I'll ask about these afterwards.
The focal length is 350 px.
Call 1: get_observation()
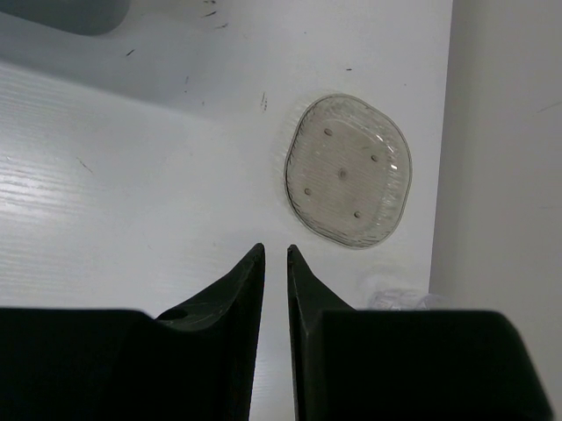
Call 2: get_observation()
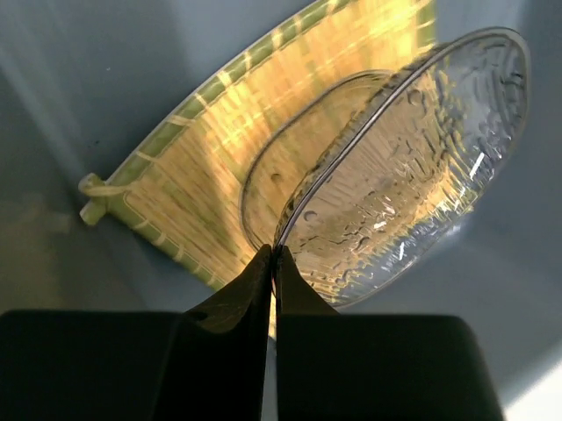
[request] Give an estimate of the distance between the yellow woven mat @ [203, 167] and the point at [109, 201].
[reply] about 2.0 inches
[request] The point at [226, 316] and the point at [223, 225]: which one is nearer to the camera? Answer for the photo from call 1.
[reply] the point at [226, 316]
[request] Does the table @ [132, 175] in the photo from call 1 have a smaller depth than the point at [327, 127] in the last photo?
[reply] no
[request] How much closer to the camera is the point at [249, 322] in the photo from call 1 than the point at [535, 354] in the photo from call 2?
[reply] 7.2 inches
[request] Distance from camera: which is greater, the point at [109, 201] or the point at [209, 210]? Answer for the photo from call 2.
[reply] the point at [209, 210]
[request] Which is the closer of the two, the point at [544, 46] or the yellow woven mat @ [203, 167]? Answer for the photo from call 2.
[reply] the yellow woven mat @ [203, 167]
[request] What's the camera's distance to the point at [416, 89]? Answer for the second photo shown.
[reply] about 5.7 inches
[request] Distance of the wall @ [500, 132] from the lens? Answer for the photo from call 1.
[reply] about 15.1 inches
